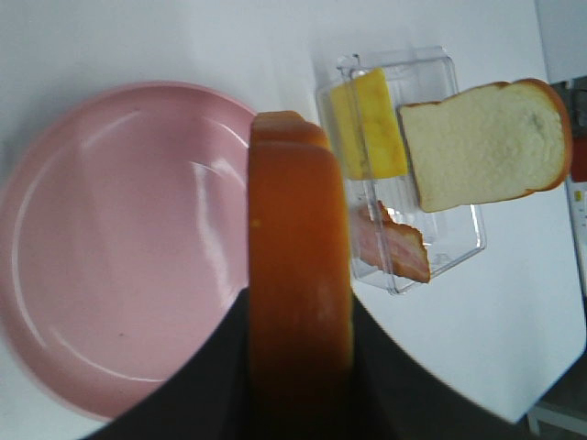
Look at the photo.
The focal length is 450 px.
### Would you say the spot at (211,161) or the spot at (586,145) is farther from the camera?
the spot at (586,145)

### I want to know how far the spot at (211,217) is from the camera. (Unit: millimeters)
~323 millimetres

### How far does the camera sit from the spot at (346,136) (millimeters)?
~370 millimetres

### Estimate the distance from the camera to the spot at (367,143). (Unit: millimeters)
~349 millimetres

